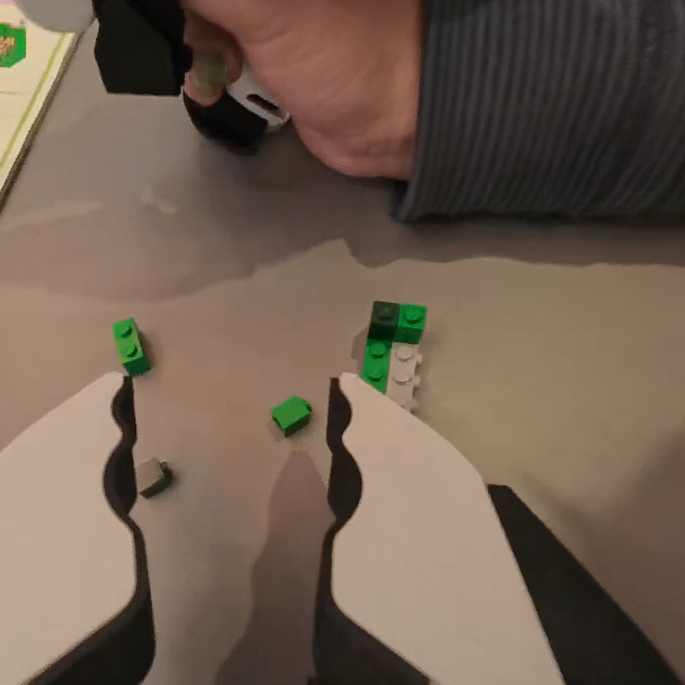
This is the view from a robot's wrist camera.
The point at (308,681) has a depth from the camera of 0.139 metres.
Relative to the camera, the point at (537,233) sits at a depth of 0.214 metres.
A straight line from the point at (166,29) to the point at (537,233) would be 0.136 metres long.
Out of the point at (503,5) and the point at (166,29), the one further from the camera is the point at (503,5).
As far as I can tell, the point at (673,594) is 0.160 metres from the camera.
The point at (353,530) appears at a camera distance of 0.082 metres.
The 3D distance between the point at (32,279) and the point at (673,594) comes to 0.226 metres.
The z-distance from the camera to the point at (32,279) is 0.194 metres.
